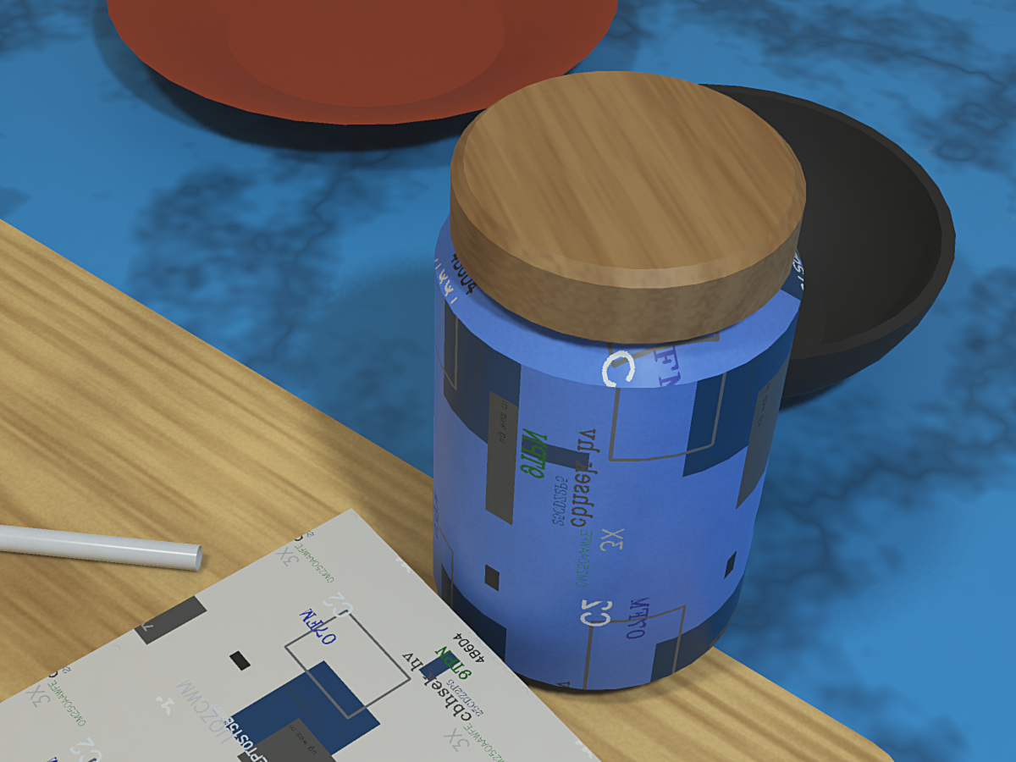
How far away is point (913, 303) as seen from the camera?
0.35m

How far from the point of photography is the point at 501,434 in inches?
10.70

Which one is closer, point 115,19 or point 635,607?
point 635,607

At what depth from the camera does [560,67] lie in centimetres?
43.6

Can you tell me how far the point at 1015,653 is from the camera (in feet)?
1.07

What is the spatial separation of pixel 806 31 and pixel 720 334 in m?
0.26

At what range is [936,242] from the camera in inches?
14.59

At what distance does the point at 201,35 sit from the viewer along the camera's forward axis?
46.3 cm

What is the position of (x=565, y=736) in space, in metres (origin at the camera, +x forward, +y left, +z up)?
(0.288, -0.010, -0.062)

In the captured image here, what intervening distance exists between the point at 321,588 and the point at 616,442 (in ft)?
0.25

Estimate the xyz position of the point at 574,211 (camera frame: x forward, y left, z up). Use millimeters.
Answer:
(254, -10, 26)

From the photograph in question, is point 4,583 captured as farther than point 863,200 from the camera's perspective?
No

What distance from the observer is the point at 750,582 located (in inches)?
13.28

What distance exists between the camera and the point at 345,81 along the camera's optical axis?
1.496ft

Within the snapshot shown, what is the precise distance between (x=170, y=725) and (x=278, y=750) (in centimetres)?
2.0

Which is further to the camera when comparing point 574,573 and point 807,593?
point 807,593

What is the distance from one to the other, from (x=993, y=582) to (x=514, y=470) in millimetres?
120
